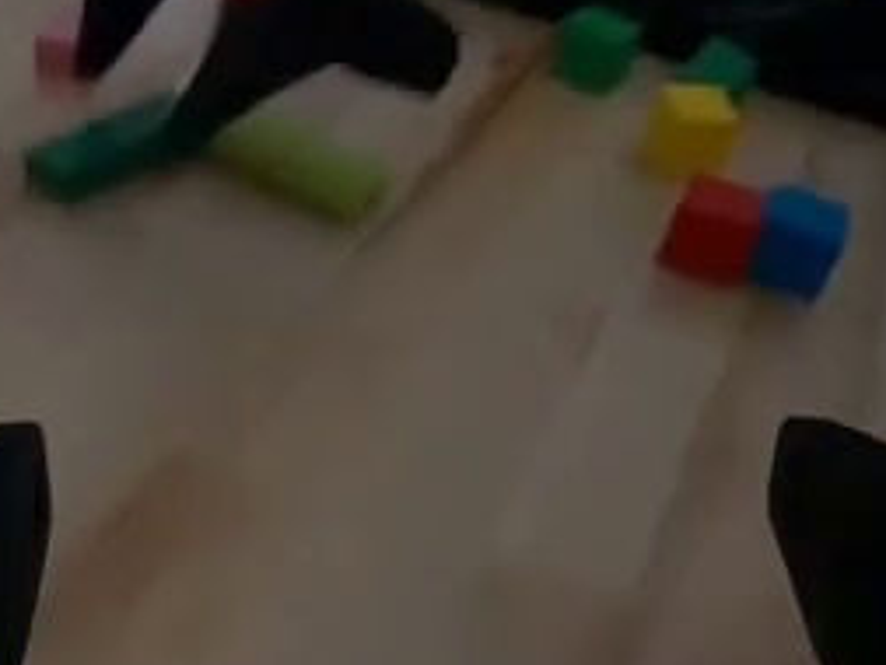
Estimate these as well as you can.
<question>With respect to the red cube seen at (712,236), does the yellow cube seen at (698,117) appear down or up in the frame?</question>
<answer>up</answer>
<question>Would the red cube seen at (712,236) be too wide to fit between fingers spread 70 millimeters apart?</question>
<answer>No</answer>
